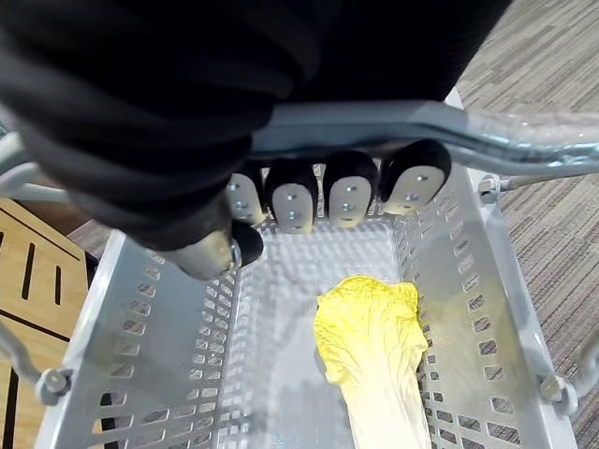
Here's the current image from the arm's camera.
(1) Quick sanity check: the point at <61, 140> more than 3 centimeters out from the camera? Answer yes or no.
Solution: Yes.
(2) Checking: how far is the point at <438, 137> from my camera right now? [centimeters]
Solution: ~7.4 centimeters.
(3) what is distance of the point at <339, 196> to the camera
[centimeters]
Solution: ~8.7 centimeters.
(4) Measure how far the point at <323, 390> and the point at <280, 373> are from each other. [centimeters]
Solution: ~4.9 centimeters.
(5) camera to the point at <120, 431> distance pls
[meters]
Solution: ~0.178 meters.
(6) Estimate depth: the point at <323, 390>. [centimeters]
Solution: ~29.6 centimeters.
